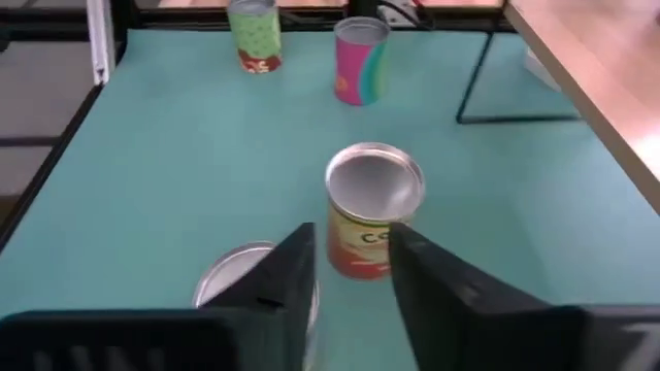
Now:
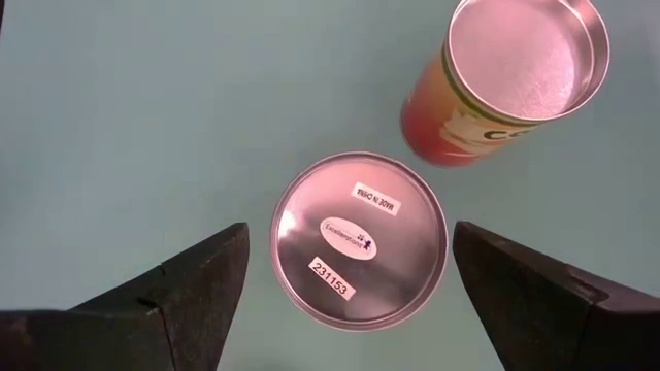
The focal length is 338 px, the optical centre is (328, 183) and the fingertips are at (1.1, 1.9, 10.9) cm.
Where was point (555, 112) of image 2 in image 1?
[398, 210]
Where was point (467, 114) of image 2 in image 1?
[344, 223]
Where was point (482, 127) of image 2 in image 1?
[357, 231]
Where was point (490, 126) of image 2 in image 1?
[361, 229]
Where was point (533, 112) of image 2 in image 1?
[384, 217]
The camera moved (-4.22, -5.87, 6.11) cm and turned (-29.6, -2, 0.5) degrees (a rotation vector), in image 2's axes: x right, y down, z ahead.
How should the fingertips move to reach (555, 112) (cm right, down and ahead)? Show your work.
Same point in image 1: (398, 210)
Lens distortion: small
Without the rotation = (398, 210) rotated by (29.6, 2, -0.5) degrees = (418, 24)
Disparity in x = 418 - 555 = -137 px
Pixels from centre = 418 - 328 = 90 px
Depth = (focal length * move right - pixels from centre * move ahead) / disparity = (338 * (-4.22) - 90 * 6.11) / (-137) = (-1426.36 - 549.9) / (-137) = -1976.26 / (-137) = 14.4 cm
Right of the camera ~ 9.8 cm
Down from the camera ~ -3.1 cm
Offset = (right, down, depth) - fingertips = (9.8, -3.1, 14.4) - (1.1, 1.9, 10.9) = (8.7, -5.0, 3.5) cm
Between the fingers? no
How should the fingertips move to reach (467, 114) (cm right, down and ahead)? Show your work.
Same point in image 1: (344, 223)
Lens distortion: small
Without the rotation = (344, 223) rotated by (29.6, 2, -0.5) degrees = (357, 40)
Disparity in x = 357 - 467 = -110 px
Pixels from centre = 357 - 328 = 29 px
Depth = (focal length * move right - pixels from centre * move ahead) / disparity = (338 * (-4.22) - 29 * 6.11) / (-110) = (-1426.36 - 177.19) / (-110) = -1603.55 / (-110) = 14.6 cm
Right of the camera = (x - centre x) * depth / focal length = (467 - 328) * 14.6 / 338 = 6.0 cm
Down from the camera = (y - centre y) * depth / focal length = (114 - 183) * 14.6 / 338 = -3.0 cm
Offset = (right, down, depth) - fingertips = (6.0, -3.0, 14.6) - (1.1, 1.9, 10.9) = (4.9, -4.9, 3.7) cm
Between the fingers? no
